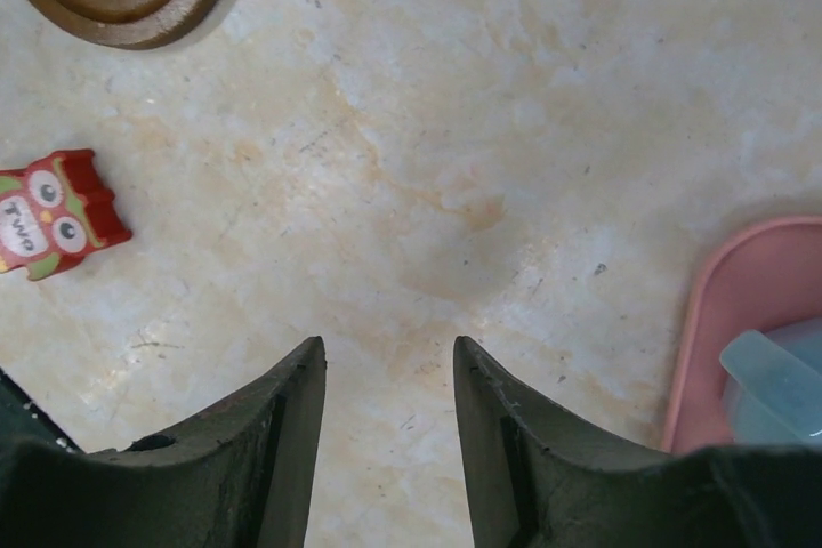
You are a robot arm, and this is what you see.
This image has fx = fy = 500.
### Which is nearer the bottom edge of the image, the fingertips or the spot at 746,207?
The fingertips.

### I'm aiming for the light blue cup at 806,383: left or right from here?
Right.

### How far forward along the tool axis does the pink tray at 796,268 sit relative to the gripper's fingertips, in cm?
5 cm.

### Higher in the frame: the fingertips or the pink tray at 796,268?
The pink tray at 796,268.

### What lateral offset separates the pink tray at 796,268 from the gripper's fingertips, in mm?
169 mm right.

